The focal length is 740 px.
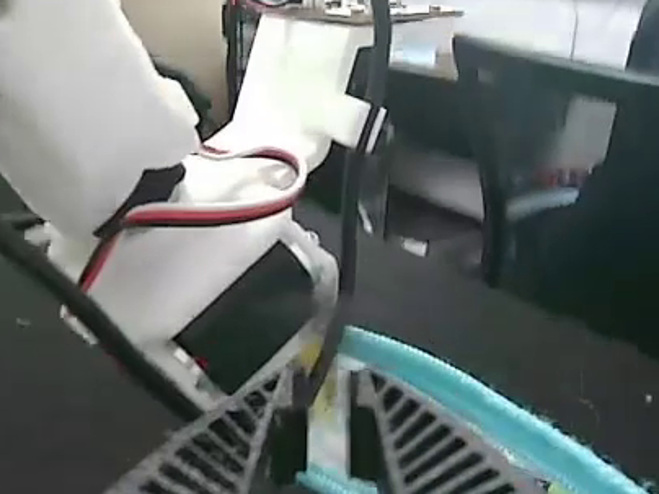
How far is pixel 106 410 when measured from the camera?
1.371ft

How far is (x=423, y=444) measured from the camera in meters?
0.107

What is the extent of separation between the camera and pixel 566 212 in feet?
2.563

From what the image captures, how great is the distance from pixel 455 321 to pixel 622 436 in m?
0.144

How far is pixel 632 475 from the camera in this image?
37.3 cm

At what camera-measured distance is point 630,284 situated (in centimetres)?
73.0

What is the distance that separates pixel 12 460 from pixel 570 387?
312 millimetres

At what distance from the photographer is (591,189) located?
0.753 metres

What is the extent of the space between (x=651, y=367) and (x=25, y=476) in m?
0.367

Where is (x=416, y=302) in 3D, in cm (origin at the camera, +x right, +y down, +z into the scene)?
(6.4, 4.1, 54.0)

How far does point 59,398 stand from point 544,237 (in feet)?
1.832

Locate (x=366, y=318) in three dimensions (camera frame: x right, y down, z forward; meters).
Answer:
(0.026, 0.050, 0.517)

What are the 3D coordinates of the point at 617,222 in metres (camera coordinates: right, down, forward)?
(0.288, -0.025, 0.729)

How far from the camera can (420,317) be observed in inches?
20.47

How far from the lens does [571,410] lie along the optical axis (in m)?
0.423

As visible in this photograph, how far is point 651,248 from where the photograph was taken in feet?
2.310
